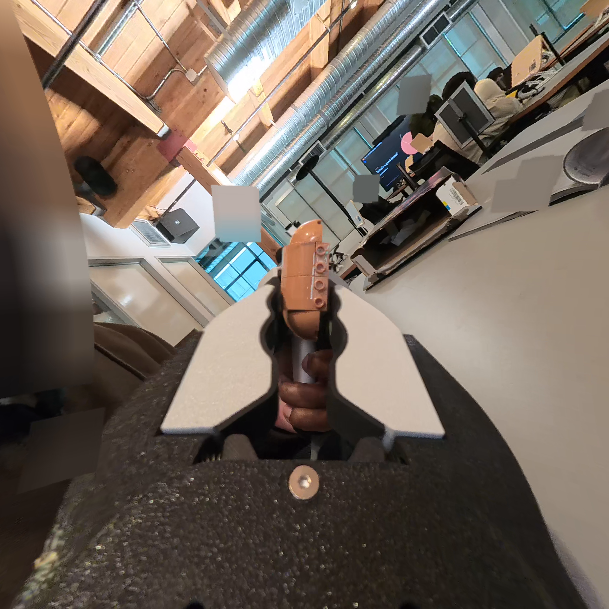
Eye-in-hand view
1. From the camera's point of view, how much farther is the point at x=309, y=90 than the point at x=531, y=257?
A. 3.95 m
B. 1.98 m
A. 3.95 m
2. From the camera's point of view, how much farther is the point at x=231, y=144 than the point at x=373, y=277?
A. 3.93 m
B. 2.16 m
A. 3.93 m
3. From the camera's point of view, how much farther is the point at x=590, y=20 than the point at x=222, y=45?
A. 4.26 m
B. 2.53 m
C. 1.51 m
B. 2.53 m
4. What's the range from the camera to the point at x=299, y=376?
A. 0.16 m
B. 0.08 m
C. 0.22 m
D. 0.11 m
C. 0.22 m
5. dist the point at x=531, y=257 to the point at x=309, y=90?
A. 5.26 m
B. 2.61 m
A. 5.26 m
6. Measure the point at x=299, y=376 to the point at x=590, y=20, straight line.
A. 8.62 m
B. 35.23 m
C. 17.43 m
A. 8.62 m
